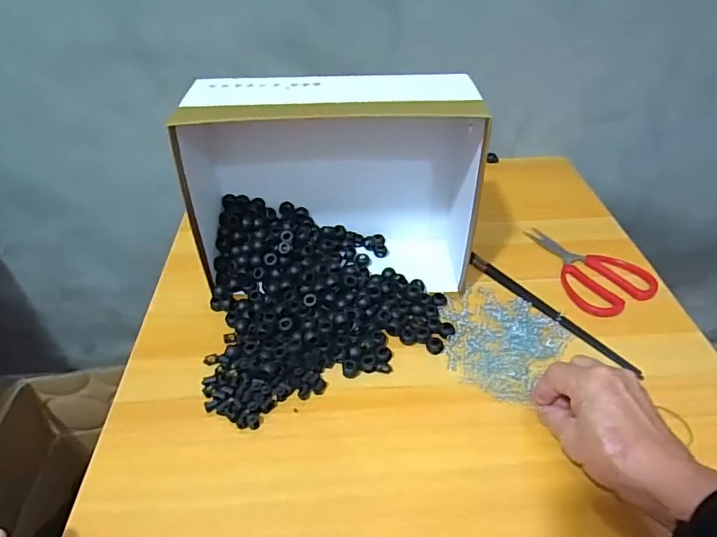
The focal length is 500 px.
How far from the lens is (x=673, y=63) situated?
0.733 metres

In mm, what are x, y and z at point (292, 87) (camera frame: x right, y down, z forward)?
(-66, -181, 494)

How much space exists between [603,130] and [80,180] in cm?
86.1

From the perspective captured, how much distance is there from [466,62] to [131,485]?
679 mm

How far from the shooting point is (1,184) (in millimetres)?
809

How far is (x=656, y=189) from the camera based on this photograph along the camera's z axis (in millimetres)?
863

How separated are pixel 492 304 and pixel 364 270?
0.151 m

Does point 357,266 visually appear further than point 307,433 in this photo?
Yes

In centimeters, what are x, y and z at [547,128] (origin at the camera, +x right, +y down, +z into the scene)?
(29.3, -21.7, 76.8)

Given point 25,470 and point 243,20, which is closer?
point 243,20

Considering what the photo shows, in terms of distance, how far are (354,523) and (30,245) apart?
826mm

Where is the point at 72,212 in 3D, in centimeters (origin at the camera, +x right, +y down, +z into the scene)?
(-50.9, -10.0, 88.2)

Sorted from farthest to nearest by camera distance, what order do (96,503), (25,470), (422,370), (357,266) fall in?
1. (25,470)
2. (357,266)
3. (422,370)
4. (96,503)

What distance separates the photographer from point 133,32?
666 mm

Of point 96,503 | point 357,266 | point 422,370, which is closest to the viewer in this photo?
point 96,503

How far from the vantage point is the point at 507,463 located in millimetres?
423

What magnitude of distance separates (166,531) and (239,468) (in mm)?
70

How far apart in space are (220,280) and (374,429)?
0.251m

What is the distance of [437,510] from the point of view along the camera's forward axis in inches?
15.71

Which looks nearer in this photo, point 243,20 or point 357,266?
point 357,266

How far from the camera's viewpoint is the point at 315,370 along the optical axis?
1.594ft

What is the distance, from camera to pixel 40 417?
81.6 cm

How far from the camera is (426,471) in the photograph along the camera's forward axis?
1.384 ft
